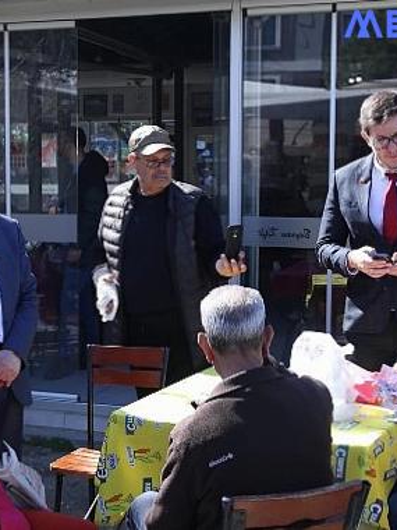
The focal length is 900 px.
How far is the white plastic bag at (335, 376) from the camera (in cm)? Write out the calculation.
Edges: (293, 343), (358, 408)
Physical size ≈ 31.8 cm
Size in pixels = √((358 − 293)² + (408 − 343)²) = 92 px
Distance from the camera = focal length × physical size / size in pixels = 900 × 31.8 / 92 = 311.1 cm
